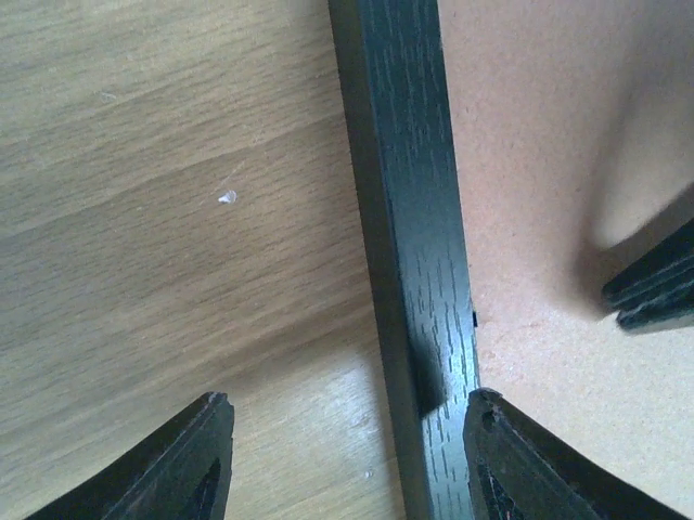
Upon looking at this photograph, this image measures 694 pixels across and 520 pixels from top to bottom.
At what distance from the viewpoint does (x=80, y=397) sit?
0.108 meters

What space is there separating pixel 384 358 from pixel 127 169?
0.084 meters

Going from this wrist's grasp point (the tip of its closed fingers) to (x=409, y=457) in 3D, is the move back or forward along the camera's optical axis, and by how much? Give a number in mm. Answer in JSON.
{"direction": "forward", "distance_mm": 22}

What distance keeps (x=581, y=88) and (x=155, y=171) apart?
0.396 ft

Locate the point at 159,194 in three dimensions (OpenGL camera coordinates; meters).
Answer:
(-0.046, 0.018, -0.106)

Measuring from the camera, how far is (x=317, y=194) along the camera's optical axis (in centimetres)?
11.4

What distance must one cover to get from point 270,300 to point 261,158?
3.8 centimetres

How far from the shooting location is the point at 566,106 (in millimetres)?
123

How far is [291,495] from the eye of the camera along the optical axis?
0.409 ft

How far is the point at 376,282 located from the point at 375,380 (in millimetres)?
32

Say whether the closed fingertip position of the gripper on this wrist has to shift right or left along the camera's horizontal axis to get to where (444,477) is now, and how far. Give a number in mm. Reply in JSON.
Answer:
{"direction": "right", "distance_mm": 24}

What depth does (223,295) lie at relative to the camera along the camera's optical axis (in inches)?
4.43

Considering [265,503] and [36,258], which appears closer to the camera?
[36,258]

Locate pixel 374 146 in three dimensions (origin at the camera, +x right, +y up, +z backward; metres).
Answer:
(0.006, 0.026, -0.094)

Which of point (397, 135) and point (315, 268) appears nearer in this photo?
point (397, 135)

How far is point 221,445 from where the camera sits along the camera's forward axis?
9.2cm

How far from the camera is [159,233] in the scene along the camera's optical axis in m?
0.107

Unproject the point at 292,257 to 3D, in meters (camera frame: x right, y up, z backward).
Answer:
(-0.014, 0.002, -0.115)

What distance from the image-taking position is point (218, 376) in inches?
4.53

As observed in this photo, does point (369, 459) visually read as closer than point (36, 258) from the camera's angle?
No

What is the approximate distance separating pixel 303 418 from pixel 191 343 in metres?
0.038

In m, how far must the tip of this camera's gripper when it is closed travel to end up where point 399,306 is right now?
0.028

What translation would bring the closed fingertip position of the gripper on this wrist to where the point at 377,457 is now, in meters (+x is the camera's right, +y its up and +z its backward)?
(0.009, -0.025, -0.034)

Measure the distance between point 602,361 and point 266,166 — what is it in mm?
121

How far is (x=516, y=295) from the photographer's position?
0.418 ft
